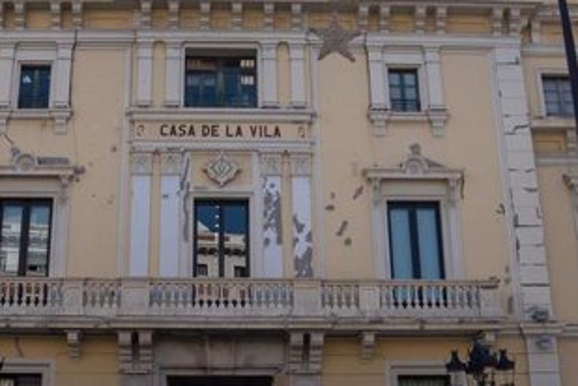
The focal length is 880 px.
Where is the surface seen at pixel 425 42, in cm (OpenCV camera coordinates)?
(359, -400, 2374)

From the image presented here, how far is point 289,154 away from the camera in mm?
22107

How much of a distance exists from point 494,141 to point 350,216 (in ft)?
14.3

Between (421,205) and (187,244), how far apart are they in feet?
19.6

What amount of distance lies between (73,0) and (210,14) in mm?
3583

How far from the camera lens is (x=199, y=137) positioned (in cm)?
2206

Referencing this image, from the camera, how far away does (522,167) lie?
22791 millimetres

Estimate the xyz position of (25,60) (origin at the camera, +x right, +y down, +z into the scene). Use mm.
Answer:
(-6895, -3451, 22597)

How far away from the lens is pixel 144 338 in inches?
777

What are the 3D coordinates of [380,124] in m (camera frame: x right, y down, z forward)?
(2.31, -1.75, 22.75)

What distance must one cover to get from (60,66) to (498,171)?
453 inches

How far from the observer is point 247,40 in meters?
23.1

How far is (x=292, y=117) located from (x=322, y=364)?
621cm

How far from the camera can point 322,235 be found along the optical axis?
850 inches

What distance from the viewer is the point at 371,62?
76.6 feet

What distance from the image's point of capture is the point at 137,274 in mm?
20713

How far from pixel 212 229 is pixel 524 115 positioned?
8.64 m

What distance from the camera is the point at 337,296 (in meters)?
20.5
